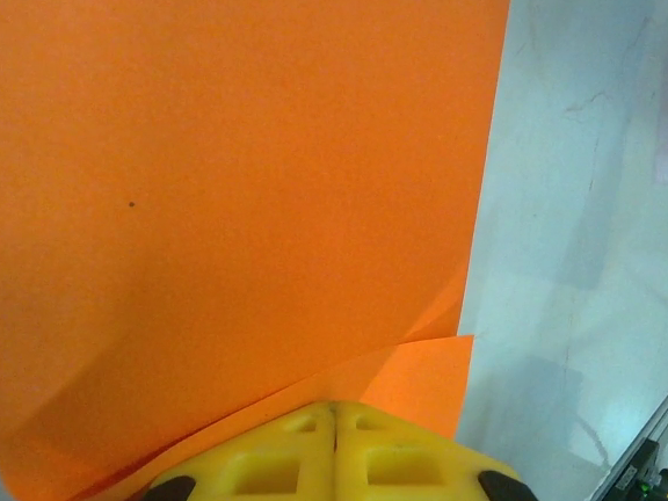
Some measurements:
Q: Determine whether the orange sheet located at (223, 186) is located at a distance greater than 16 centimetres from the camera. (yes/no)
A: no
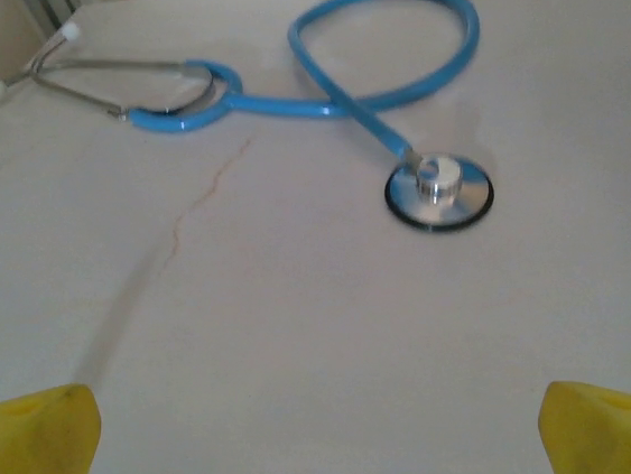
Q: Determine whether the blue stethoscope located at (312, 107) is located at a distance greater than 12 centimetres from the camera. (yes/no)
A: yes
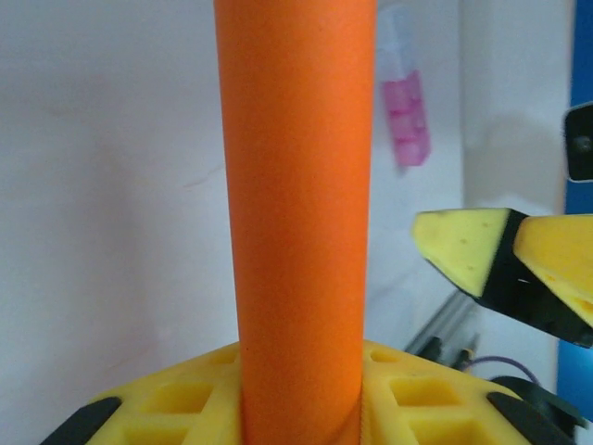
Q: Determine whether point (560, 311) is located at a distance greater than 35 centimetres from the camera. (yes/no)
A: no
